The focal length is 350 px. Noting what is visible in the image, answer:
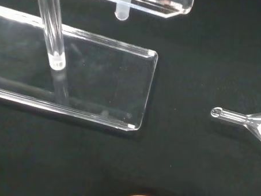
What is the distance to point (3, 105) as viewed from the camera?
0.348 meters

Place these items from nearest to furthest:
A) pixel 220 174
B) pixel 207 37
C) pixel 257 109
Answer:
pixel 220 174 < pixel 257 109 < pixel 207 37

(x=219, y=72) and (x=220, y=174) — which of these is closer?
(x=220, y=174)

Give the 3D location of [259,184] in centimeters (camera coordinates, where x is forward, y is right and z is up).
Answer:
(35.0, 13.1, -8.7)

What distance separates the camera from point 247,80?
1.298ft

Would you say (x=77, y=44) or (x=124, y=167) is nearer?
(x=124, y=167)

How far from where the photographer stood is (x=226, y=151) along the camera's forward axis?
0.359m

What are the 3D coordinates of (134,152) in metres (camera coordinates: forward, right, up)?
(0.346, 0.004, -0.054)

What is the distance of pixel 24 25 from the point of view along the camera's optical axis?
0.384m

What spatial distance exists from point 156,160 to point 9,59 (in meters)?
0.179

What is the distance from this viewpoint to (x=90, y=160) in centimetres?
33.8

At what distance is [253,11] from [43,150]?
0.300 metres

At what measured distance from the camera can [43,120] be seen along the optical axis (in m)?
0.347

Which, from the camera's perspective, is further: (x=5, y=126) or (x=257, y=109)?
(x=257, y=109)

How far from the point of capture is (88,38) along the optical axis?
1.276 feet

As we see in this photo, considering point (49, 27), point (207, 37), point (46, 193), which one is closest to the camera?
point (49, 27)

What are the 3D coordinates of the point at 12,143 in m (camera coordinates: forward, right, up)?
(0.335, -0.109, -0.043)

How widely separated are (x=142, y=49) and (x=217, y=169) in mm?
153

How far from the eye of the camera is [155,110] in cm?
36.7

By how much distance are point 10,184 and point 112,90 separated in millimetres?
131

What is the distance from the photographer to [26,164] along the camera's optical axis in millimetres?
329

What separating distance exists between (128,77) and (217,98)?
100mm

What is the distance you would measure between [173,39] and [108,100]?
10.8 cm
